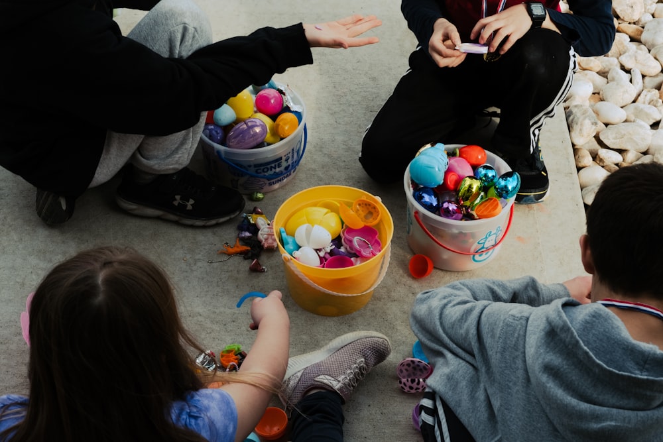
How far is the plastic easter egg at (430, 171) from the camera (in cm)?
171.8
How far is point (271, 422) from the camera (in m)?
1.48
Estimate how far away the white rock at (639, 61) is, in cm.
255.1
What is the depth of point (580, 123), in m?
2.25
